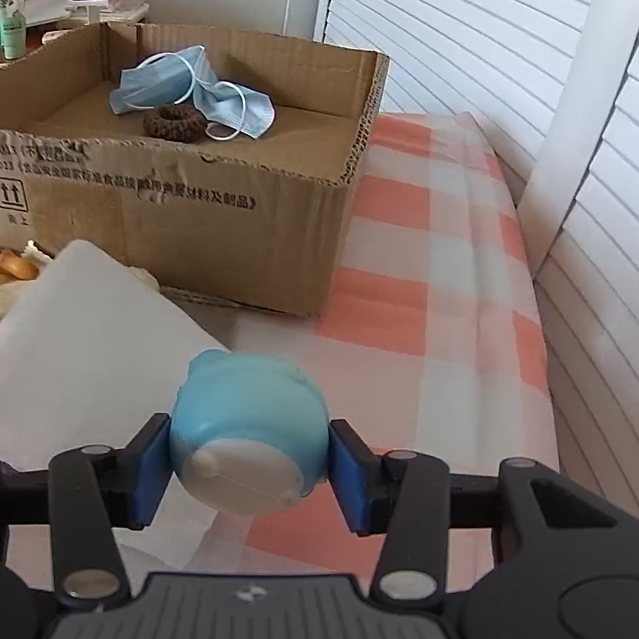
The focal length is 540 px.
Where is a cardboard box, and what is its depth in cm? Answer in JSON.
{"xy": [23, 153], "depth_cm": 22.9}
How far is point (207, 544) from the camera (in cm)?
17.4
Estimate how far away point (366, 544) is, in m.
0.178
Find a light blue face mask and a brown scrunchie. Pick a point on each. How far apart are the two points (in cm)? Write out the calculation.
Light blue face mask: at (167, 78), depth ≈ 38.4 cm
Brown scrunchie: at (179, 121), depth ≈ 35.3 cm
Offset in the image plane ≈ 5.0 cm
Depth offset = 38.4 - 35.3 = 3.1 cm
Distance = √(offset in the image plane² + depth offset²) = √(5.0² + 3.1²) = 5.9 cm
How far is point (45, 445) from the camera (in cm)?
16.4
